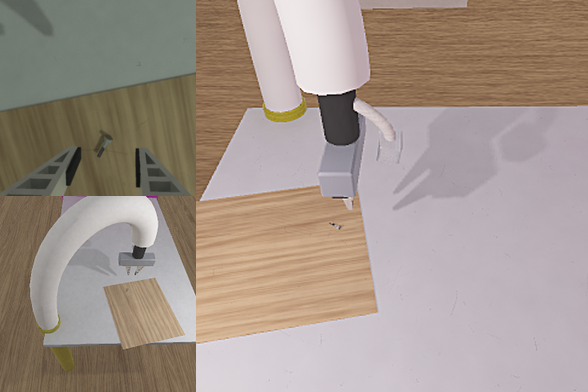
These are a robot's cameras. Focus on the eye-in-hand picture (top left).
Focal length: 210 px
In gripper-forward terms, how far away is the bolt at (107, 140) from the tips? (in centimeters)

Still 6.4 cm.

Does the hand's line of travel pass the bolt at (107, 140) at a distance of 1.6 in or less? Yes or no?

Yes.

